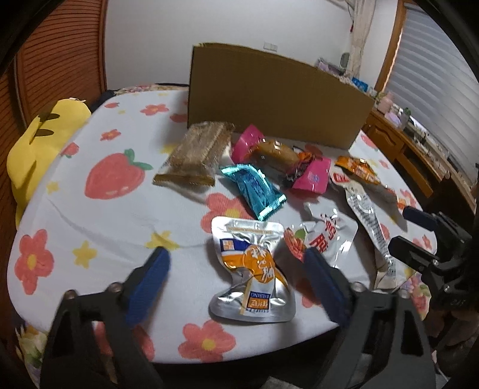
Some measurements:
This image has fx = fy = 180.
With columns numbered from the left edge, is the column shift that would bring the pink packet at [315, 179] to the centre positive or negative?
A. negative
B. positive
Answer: A. negative
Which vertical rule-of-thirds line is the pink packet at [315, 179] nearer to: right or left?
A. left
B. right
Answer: B. right
